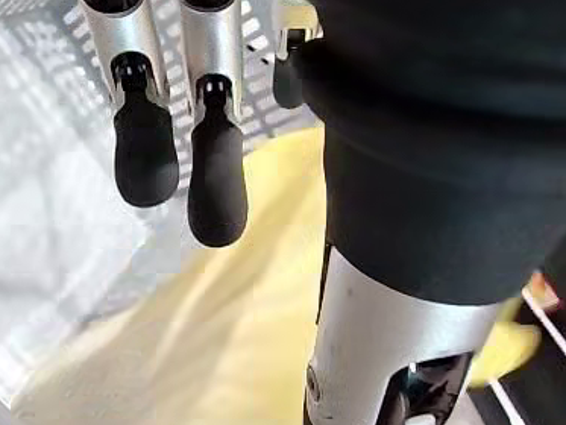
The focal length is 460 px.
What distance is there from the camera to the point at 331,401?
96 mm

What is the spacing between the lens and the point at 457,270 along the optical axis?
0.226 feet

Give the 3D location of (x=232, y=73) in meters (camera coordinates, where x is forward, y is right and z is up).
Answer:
(0.150, -0.016, 0.045)

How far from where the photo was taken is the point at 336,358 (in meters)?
0.091

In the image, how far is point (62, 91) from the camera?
39.1cm

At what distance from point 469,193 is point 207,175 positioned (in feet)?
0.300

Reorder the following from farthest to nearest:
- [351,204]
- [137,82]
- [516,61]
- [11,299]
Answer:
[11,299] → [137,82] → [351,204] → [516,61]

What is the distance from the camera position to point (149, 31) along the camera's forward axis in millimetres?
136

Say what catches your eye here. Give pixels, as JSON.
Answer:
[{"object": "yellow leaves", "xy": [207, 352]}]

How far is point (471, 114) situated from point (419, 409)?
59mm

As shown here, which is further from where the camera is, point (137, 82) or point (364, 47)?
point (137, 82)

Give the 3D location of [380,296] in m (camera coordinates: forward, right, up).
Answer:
(0.076, 0.016, -0.014)

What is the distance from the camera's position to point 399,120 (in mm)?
58

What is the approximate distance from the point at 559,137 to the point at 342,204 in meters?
0.030

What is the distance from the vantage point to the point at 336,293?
0.084 meters

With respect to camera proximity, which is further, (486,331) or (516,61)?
(486,331)

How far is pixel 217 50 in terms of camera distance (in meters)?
0.146
